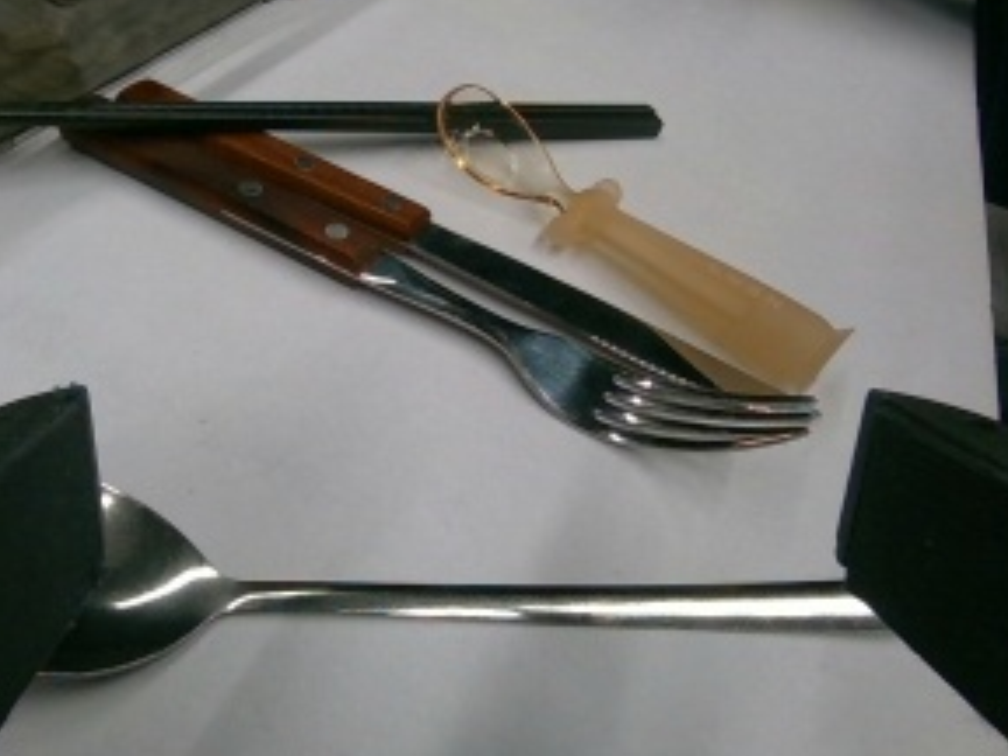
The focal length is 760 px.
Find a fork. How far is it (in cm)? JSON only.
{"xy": [631, 407], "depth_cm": 17.3}
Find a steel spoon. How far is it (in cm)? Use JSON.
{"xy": [162, 593], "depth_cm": 13.1}
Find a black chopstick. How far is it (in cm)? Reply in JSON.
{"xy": [204, 117], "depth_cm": 20.9}
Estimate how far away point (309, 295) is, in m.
0.189
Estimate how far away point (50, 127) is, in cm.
21.9
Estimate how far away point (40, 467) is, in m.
0.074
